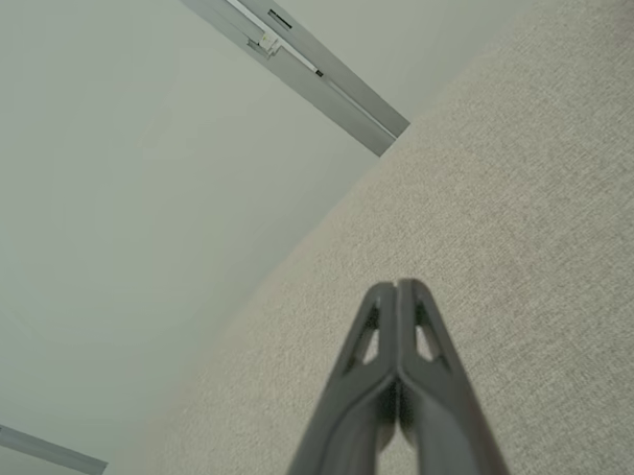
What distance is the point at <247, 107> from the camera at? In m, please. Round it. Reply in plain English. Relative to the camera, the point at <247, 107> sits at a depth of 0.67 m.
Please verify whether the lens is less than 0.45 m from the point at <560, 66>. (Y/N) Y
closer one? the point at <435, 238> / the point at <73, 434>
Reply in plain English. In the depth comparison of the point at <435, 238> and the point at <73, 434>, the closer one is the point at <435, 238>.
